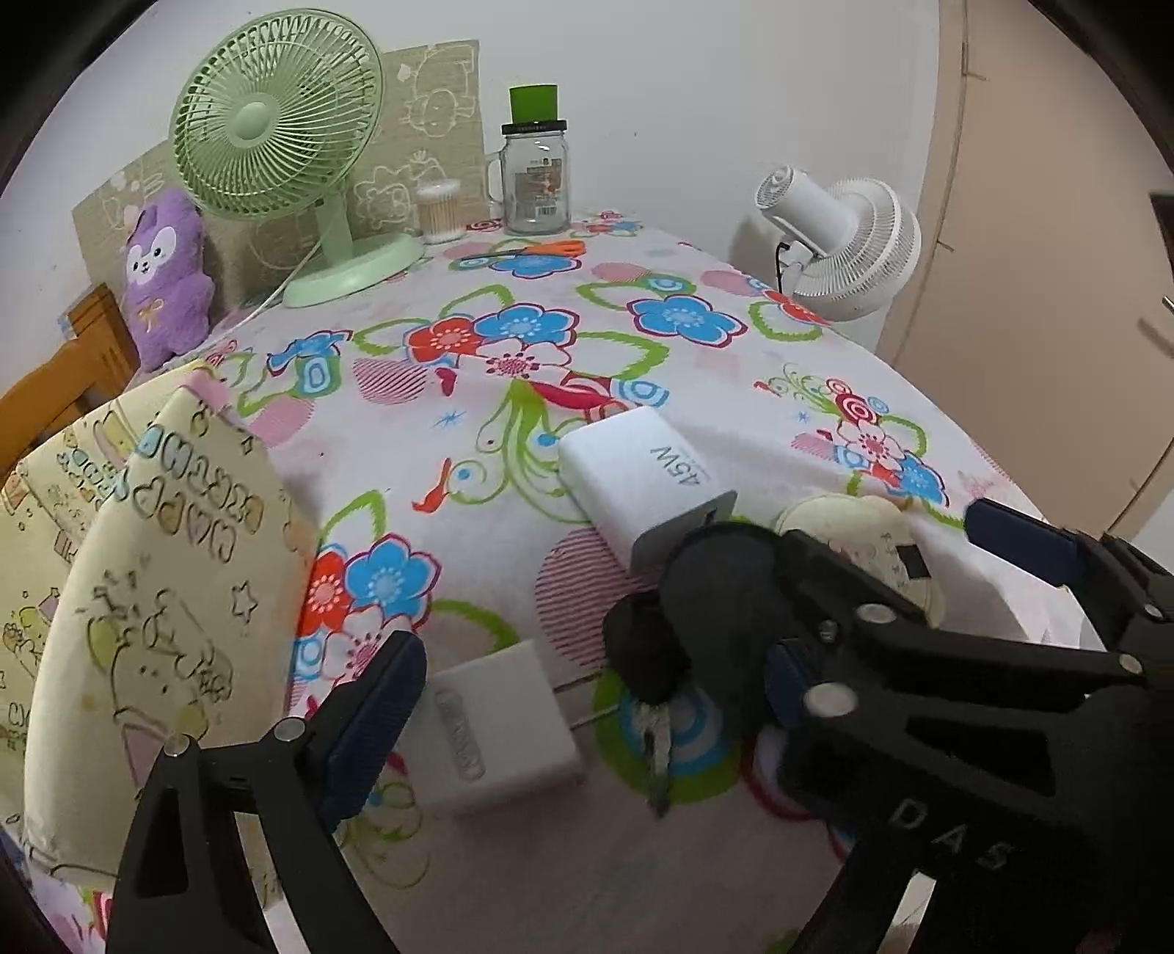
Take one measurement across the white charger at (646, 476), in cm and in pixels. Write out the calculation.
True span ≈ 4.7 cm
Edge pixels: (589, 518), (690, 445)
Span in the image = √((690 - 589)² + (518 - 445)²) = 125 px
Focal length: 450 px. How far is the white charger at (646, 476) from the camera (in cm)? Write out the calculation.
Distance from the camera = focal length × true span / span in the image = 450 × 4.7 / 125 = 16.9 cm
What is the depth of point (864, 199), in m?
0.500
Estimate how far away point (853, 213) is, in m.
0.516
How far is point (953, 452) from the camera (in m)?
0.208
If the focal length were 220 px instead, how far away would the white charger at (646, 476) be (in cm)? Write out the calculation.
Distance from the camera = focal length × true span / span in the image = 220 × 4.7 / 125 = 8.3 cm
